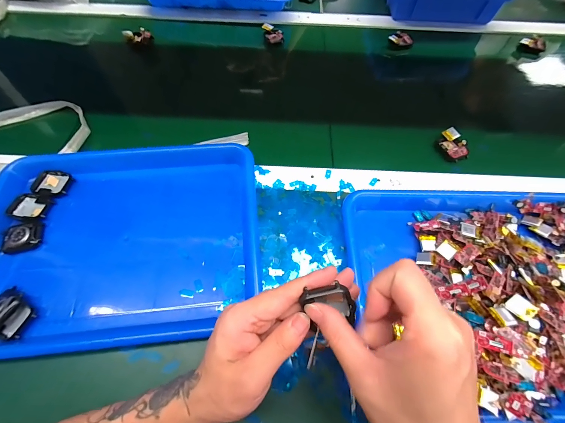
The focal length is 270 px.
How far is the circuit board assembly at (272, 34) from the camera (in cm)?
56.2
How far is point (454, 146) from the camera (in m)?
0.422
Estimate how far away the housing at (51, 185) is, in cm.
37.6
